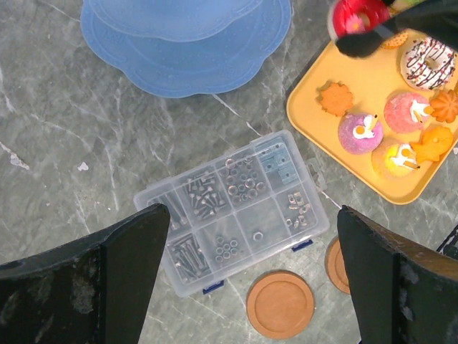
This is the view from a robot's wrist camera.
Q: If the camera swivels sideways, in which direction, left or right, does the yellow tray at (x=371, y=77) get centred before it is lost?
A: right
Q: Should someone behind the camera, looking the same way, grab the yellow tray at (x=371, y=77) with their right or left hand to avoid reaching across their body?
A: right
Q: Which way should the camera pan to bring the pink doughnut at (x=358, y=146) to the centre of the view, left or right?
A: right
